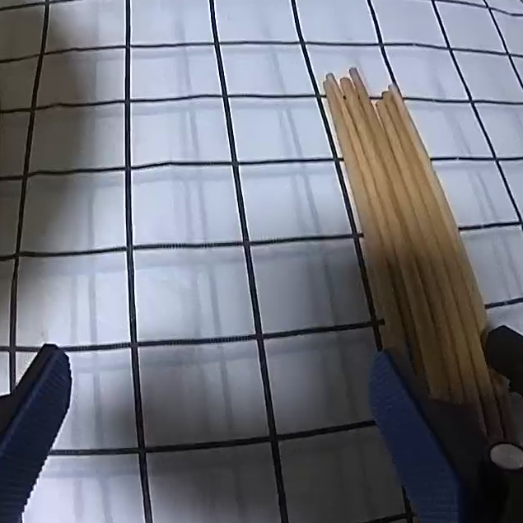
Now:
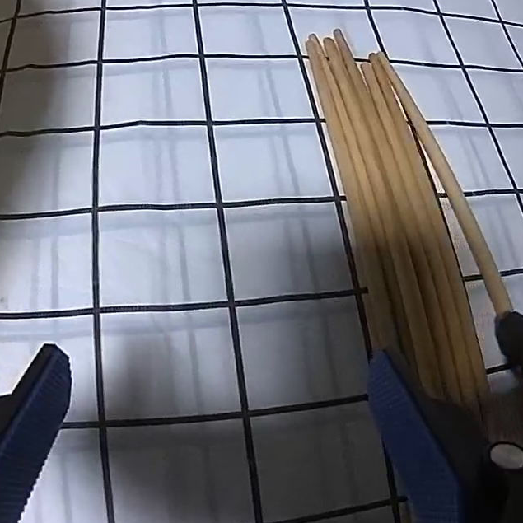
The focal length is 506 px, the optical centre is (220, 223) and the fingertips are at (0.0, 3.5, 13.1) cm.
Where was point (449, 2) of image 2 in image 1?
[458, 37]
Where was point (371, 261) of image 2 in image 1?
[386, 292]
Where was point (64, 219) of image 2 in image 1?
[100, 257]
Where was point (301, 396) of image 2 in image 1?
[323, 421]
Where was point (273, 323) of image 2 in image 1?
[297, 354]
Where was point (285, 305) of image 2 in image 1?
[308, 337]
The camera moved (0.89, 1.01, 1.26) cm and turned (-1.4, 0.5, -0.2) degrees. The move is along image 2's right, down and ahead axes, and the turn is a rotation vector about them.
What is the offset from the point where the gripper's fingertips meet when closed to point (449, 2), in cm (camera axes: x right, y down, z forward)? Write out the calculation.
Same point in image 1: (458, 37)
Lens distortion: too large to triangulate
Depth ≈ 25.7 cm
Right of the camera ≈ 13.6 cm
Down from the camera ≈ -13.0 cm
Offset = (right, down, depth) - fingertips = (13.6, -13.0, 25.7) - (0.0, 3.5, 13.1) = (13.6, -16.5, 12.6) cm
Between the fingers? no
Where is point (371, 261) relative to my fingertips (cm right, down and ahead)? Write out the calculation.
Same point in image 1: (386, 292)
Lens distortion: too large to triangulate
Depth ≈ 18.4 cm
Right of the camera ≈ 5.7 cm
Down from the camera ≈ 1.4 cm
Offset = (right, down, depth) - fingertips = (5.7, 1.4, 18.4) - (0.0, 3.5, 13.1) = (5.7, -2.1, 5.3) cm
Between the fingers? no
